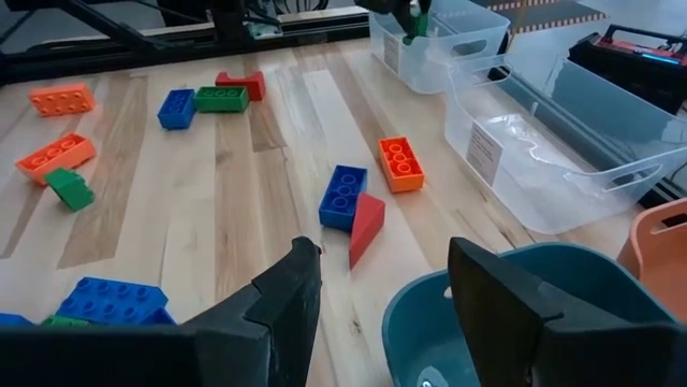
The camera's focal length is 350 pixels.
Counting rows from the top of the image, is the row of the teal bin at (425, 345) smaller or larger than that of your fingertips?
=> larger
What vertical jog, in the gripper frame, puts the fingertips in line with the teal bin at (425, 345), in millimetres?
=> down: 117
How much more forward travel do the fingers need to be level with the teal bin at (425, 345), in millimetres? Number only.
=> 86
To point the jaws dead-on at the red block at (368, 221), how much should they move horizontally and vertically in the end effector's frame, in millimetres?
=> right: 4, down: 66
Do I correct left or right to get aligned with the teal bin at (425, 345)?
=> right
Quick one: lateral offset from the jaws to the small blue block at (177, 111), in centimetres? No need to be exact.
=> left: 23
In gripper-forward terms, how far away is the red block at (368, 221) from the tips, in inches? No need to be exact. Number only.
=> 7
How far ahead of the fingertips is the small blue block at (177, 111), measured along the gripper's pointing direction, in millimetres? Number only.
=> 349
